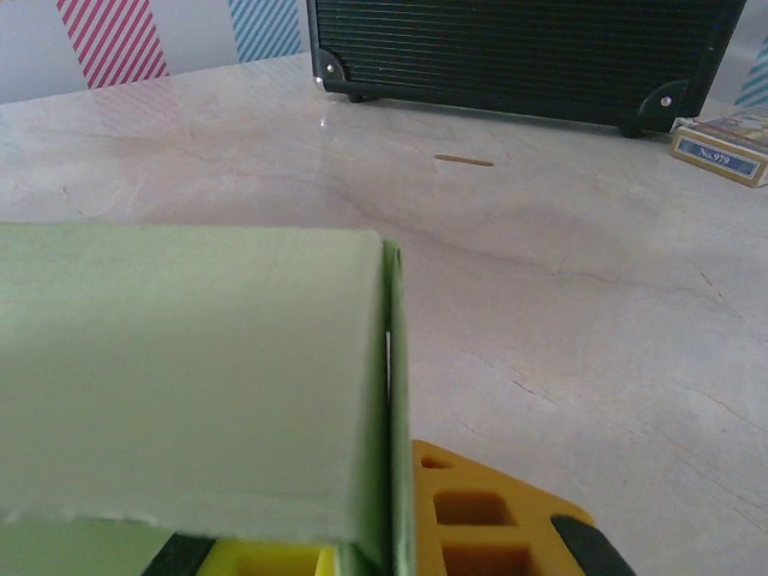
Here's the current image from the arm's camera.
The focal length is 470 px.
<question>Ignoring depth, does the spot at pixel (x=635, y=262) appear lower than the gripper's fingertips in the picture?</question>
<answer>no</answer>
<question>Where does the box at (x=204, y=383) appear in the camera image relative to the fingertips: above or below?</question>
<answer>above</answer>
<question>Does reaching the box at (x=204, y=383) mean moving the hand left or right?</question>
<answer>left</answer>
